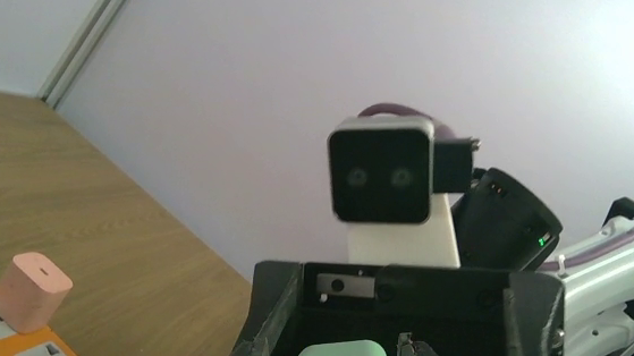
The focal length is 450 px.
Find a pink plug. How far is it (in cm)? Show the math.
Location: (33, 286)
Edges: (4, 275), (56, 310)
Apparent span = sqrt((56 - 4)^2 + (310 - 275)^2) = 63 px
True span: about 4.3 cm
Depth = focal length * true span / apparent span = 450 * 4.3 / 63 = 30.7 cm
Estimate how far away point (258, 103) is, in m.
0.734
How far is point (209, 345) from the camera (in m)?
0.516
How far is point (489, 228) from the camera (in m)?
0.251
